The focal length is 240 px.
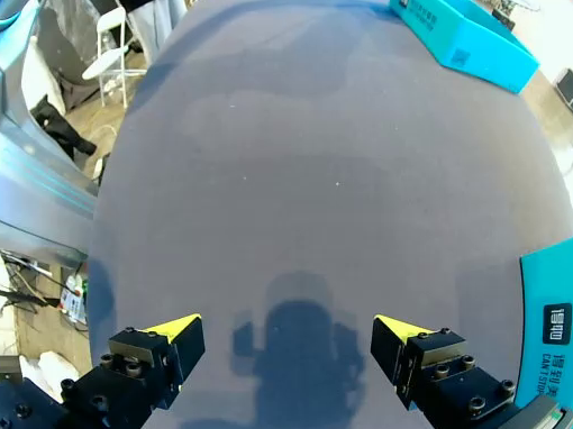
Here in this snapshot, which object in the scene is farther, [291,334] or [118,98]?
[118,98]

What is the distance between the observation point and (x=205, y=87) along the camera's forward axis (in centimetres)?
34.8

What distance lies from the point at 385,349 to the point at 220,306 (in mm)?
189

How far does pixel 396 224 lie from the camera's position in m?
0.248

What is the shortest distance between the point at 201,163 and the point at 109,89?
2.466 metres

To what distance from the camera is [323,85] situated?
328mm

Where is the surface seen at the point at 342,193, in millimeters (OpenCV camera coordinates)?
(63, -24, 264)

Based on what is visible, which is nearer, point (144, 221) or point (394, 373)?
point (394, 373)

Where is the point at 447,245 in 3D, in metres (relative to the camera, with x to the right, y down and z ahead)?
(0.194, 0.033, 0.235)

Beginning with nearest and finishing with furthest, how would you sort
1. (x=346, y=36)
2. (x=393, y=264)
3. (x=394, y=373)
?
1. (x=394, y=373)
2. (x=393, y=264)
3. (x=346, y=36)

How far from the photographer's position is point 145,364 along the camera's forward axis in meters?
0.059

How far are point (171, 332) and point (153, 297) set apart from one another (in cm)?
19.5

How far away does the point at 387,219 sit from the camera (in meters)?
0.251

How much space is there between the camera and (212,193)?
0.275m

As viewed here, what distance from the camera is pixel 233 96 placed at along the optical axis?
33.2cm

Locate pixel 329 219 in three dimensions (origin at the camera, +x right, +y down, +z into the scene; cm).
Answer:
(4.7, 0.5, 25.5)

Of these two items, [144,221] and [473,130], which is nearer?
[144,221]

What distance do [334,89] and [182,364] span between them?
1.230 feet

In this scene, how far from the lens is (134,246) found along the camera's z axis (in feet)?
0.850

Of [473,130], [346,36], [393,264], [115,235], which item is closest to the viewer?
[393,264]

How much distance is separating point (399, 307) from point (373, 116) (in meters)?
0.254

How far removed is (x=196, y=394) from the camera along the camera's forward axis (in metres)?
0.195

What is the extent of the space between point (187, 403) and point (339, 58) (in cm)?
56.9
